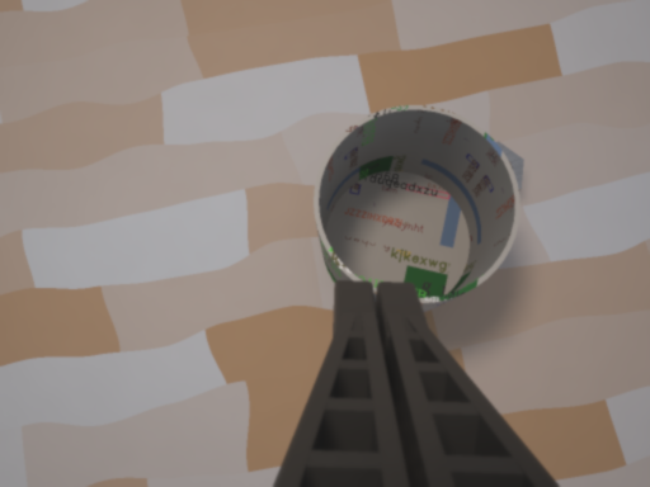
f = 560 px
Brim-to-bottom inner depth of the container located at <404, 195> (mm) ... 84
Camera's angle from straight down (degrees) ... 12
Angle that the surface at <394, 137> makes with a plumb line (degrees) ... 1
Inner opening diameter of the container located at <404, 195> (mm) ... 88
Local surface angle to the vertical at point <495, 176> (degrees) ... 0
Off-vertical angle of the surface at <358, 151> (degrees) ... 1
